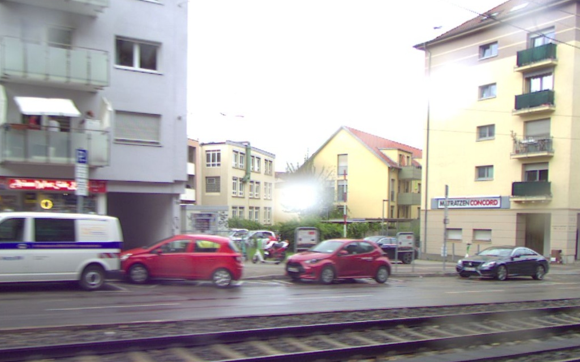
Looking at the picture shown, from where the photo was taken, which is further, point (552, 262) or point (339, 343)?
point (552, 262)

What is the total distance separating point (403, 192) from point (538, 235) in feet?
68.1

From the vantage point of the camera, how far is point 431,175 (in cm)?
4600

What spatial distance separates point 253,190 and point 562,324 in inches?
2451

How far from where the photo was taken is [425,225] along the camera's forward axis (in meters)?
46.1

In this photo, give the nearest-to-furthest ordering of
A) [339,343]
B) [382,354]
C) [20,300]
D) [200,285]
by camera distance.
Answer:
[382,354] < [339,343] < [20,300] < [200,285]

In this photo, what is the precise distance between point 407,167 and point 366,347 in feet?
186

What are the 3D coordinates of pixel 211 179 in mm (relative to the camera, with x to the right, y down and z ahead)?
(-9392, -278, 66116)

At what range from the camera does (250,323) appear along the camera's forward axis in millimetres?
9272

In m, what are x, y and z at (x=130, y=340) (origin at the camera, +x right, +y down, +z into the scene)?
(-2.11, 2.05, 7.08)

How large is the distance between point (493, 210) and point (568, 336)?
110 feet

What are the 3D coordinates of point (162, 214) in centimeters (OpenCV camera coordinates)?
(-543, 136, 2327)

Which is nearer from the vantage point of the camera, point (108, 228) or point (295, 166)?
point (108, 228)

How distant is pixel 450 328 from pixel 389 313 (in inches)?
47.8

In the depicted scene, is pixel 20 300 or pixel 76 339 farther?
pixel 20 300

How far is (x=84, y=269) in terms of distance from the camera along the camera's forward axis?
1374 centimetres

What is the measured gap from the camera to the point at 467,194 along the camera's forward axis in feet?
143

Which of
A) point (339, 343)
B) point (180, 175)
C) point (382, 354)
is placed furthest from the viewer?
point (180, 175)

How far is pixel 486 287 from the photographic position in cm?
1898

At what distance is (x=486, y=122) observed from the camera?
1692 inches

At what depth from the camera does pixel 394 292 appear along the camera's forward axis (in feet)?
51.4

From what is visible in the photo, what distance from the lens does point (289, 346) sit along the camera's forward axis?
8.25m

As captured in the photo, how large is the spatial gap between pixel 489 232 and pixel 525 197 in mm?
3407
